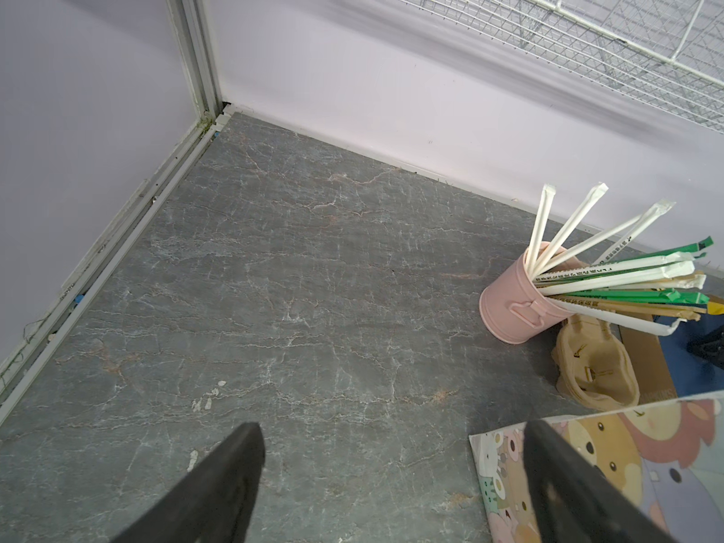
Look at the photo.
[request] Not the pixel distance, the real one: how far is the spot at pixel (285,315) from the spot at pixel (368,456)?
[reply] 0.18 metres.
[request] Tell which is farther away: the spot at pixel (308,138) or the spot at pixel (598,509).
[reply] The spot at pixel (308,138).
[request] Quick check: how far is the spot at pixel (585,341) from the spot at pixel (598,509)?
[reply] 0.44 metres.
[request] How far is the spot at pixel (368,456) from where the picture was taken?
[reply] 0.34 metres.
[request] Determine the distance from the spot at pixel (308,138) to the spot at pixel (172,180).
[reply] 0.23 metres.
